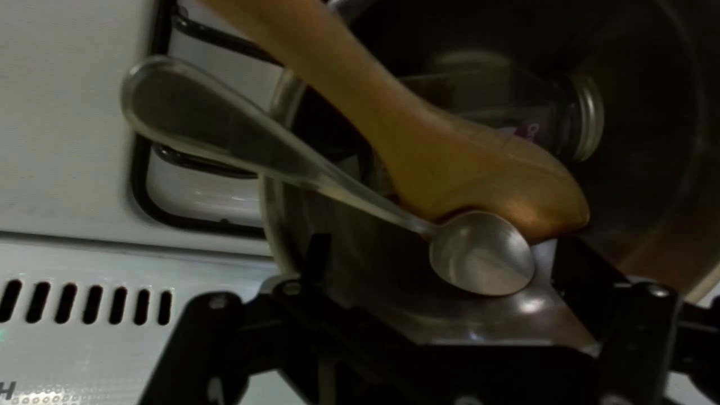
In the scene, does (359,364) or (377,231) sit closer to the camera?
(359,364)

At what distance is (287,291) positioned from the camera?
113mm

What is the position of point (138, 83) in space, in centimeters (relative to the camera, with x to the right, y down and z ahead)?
(-5.4, -2.9, 9.9)

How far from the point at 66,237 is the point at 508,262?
223 millimetres

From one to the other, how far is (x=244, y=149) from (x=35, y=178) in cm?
14.4

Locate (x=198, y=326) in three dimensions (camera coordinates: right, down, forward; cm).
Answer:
(-3.9, 2.9, 9.8)

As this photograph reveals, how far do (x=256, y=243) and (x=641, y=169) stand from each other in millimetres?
208

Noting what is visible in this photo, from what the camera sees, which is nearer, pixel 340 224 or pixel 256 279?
pixel 340 224

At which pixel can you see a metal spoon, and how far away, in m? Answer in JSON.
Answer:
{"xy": [482, 253], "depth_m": 0.174}

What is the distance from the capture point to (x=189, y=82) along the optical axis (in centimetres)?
10.4

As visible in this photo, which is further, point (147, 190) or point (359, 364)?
point (147, 190)

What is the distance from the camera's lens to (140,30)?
0.178 m

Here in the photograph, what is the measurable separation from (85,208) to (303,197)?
0.130 meters

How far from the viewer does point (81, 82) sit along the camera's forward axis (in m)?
0.181

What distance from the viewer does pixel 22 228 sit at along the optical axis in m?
0.207

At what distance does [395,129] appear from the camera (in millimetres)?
133

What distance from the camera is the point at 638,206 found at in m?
0.179

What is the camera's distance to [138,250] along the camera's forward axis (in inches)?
9.18
